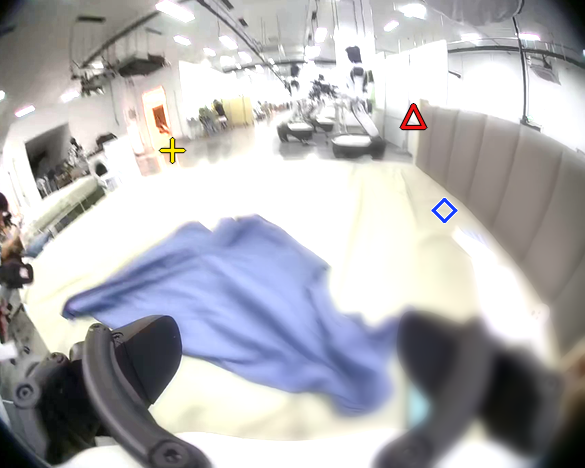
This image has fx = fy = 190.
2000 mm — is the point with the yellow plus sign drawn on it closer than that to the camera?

No

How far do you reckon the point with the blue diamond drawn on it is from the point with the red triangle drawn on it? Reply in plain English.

roughly 2850 mm

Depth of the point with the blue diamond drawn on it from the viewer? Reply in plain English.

About 527 mm from the camera.

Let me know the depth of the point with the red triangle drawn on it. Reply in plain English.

It's roughly 2298 mm from the lens.

